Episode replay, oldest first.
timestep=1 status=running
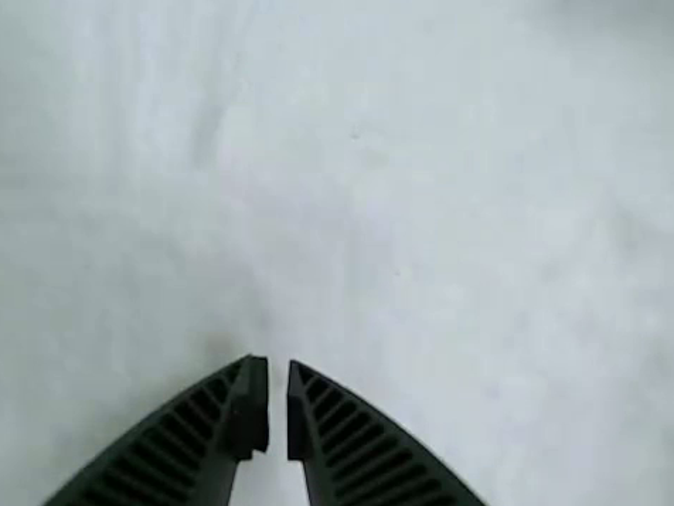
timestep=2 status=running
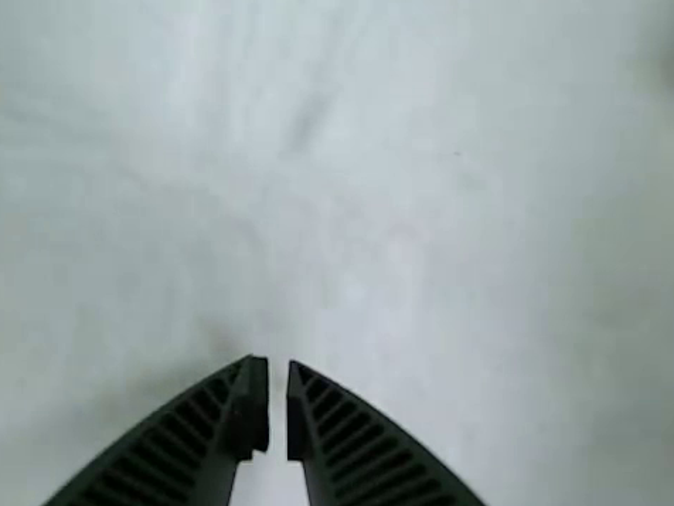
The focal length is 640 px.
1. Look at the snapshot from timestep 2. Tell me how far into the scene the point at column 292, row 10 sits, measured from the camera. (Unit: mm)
142 millimeters
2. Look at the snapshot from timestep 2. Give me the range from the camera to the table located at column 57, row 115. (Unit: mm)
137 millimeters
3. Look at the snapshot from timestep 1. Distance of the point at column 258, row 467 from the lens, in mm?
136 millimeters
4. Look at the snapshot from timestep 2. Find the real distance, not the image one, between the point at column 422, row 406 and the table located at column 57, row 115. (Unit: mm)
101 millimeters
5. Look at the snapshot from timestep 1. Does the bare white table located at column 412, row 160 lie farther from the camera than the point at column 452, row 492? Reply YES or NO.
YES
